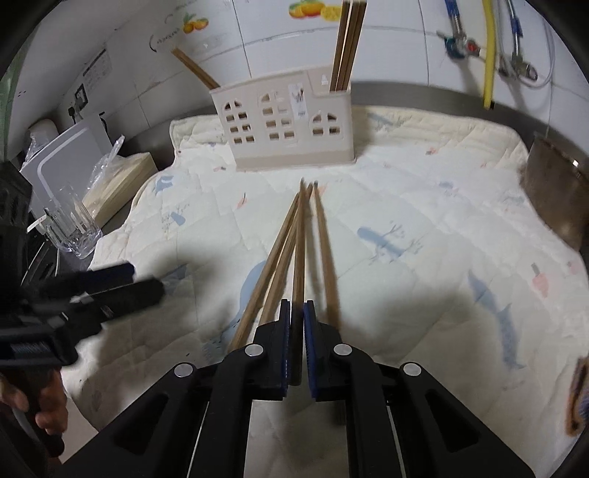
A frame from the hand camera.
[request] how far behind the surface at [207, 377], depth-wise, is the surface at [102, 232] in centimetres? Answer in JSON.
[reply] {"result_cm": 26.5}
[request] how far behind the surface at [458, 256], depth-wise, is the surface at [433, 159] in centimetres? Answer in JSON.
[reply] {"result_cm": 12.4}
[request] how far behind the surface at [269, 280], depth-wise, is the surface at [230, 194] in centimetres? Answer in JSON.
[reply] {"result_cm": 11.6}
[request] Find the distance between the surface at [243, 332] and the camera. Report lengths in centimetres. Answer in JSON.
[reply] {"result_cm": 14.8}
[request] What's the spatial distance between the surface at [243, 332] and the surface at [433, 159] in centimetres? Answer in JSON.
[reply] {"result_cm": 34.5}
